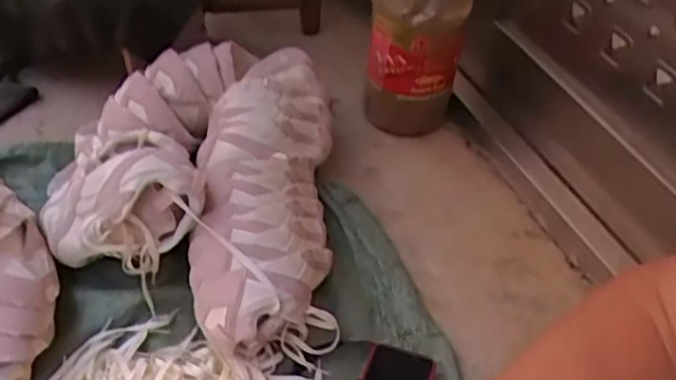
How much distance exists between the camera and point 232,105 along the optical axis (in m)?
1.023

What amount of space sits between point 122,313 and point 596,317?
0.703 metres

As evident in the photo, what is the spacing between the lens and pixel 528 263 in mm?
1106

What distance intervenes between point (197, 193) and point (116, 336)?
20.9 cm

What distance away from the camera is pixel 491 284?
3.485 ft

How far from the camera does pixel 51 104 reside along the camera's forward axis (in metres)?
1.149

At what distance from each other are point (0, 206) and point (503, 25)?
0.933m

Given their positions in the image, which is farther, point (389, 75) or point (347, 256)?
point (389, 75)

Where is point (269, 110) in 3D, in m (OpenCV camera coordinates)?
(-0.101, -0.116, 1.007)

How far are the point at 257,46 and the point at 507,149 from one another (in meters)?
0.591

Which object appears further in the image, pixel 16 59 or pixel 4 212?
pixel 16 59

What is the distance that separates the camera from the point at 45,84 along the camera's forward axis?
1156mm

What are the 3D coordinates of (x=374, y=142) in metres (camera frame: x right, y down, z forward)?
(0.065, -0.085, 1.223)

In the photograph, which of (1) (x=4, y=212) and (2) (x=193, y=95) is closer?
(1) (x=4, y=212)

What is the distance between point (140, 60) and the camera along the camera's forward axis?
107.0cm

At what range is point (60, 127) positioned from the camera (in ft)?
3.699

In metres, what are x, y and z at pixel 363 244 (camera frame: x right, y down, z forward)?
(0.038, 0.082, 1.026)

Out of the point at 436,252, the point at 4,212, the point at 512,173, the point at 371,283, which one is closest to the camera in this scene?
the point at 4,212

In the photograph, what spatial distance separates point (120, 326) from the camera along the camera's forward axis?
0.868 metres

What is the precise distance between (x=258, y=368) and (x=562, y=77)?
75.2 centimetres

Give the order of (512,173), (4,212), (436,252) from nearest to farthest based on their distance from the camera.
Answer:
1. (4,212)
2. (436,252)
3. (512,173)

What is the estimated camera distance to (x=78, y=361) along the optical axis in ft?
2.727

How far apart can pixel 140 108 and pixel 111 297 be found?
274mm
